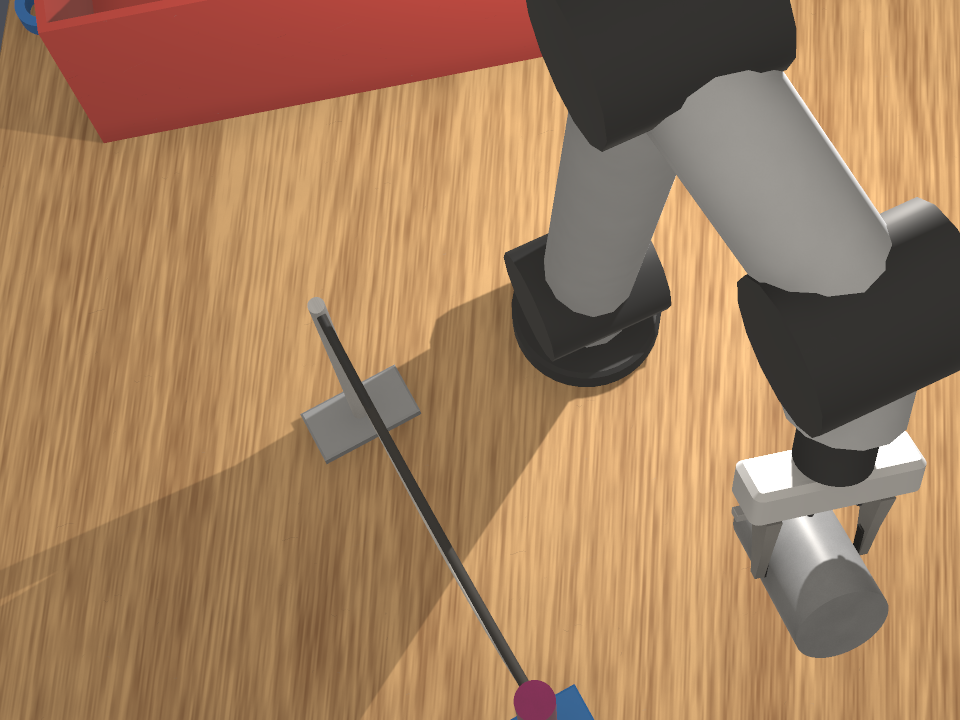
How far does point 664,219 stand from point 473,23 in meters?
0.255

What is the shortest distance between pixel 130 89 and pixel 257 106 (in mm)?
132

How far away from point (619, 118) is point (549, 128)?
77.0 cm

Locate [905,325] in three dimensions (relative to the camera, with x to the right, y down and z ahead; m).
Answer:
(0.236, -0.019, 0.965)

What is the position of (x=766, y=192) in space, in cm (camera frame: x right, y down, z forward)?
(15.5, -9.0, 94.1)

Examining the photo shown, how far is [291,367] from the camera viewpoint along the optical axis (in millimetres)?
1611

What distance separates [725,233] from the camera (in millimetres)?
972

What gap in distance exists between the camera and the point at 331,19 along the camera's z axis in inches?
61.17

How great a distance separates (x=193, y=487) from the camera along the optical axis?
5.186 ft

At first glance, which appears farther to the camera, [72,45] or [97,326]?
[97,326]

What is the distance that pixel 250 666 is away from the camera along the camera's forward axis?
152.8 cm

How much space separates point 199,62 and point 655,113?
761mm

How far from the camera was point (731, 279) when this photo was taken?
1.617 m

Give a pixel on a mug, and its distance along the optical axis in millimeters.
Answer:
(820, 585), 1115 millimeters

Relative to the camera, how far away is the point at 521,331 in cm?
157.4

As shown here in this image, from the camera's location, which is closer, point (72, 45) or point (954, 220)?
point (72, 45)

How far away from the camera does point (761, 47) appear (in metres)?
0.910

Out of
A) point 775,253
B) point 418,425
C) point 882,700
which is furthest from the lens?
point 418,425
